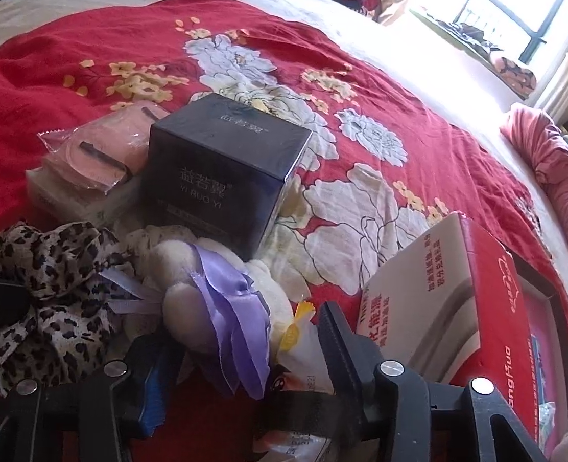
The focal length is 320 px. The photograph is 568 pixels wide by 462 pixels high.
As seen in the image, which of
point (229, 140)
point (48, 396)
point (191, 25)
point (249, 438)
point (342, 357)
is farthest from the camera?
point (191, 25)

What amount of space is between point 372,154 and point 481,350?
27.3 centimetres

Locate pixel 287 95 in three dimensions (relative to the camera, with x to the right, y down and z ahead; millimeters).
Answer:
(6, -155, 340)

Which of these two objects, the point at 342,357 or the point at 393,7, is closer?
the point at 342,357

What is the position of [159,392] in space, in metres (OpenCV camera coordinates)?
(-0.034, 0.045, 0.075)

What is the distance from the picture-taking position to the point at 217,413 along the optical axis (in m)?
0.123

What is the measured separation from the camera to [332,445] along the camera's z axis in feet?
0.341

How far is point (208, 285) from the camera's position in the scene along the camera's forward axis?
10.0cm

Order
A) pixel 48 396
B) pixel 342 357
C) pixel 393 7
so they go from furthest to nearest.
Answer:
pixel 393 7 > pixel 342 357 > pixel 48 396

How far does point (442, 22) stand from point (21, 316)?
133.04 inches

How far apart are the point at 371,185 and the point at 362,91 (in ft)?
0.880

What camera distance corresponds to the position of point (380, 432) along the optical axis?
63mm

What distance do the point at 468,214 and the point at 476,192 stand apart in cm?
8.8

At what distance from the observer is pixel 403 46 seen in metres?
1.112

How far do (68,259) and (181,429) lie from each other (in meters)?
0.087

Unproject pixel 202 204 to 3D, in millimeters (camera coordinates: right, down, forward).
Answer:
(-42, -14, 160)

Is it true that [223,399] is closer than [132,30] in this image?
Yes

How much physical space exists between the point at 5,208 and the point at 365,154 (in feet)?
1.073

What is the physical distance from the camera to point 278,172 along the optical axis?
0.472ft

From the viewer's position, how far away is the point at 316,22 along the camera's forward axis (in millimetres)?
766

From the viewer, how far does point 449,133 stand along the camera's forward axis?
51.5 centimetres

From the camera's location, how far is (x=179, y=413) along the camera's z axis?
0.381 feet

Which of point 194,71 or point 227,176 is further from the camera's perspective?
point 194,71
